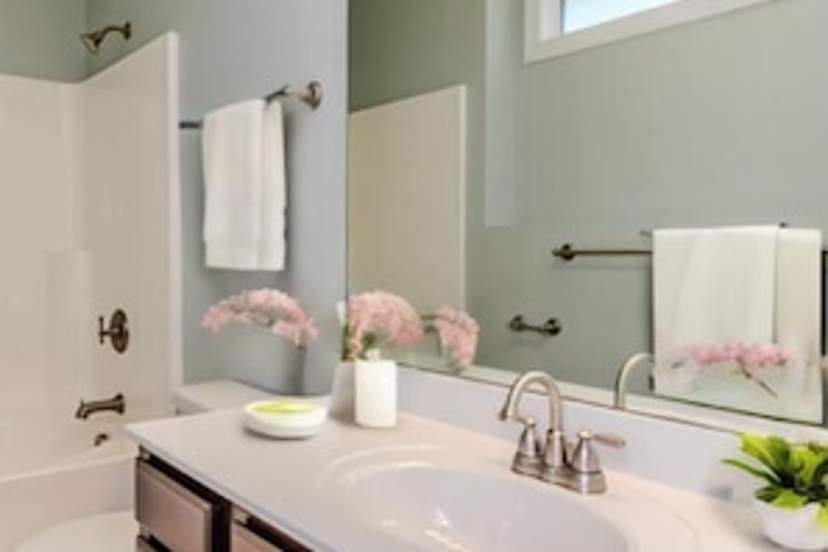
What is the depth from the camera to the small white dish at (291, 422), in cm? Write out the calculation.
Opposite edges: (243, 417), (328, 417)
Real size across the view ≈ 17.2 cm
Apparent size = 328 − 243 = 85 px
Focal length ≈ 740 px
Distance from the camera = focal length × real size / apparent size = 740 × 17.2 / 85 = 149.7 cm
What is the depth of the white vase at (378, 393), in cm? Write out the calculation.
Opposite edges: (375, 358), (375, 429)
Real size across the view ≈ 15.0 cm
Apparent size = 429 − 358 = 71 px
Distance from the camera = focal length × real size / apparent size = 740 × 15.0 / 71 = 156.3 cm
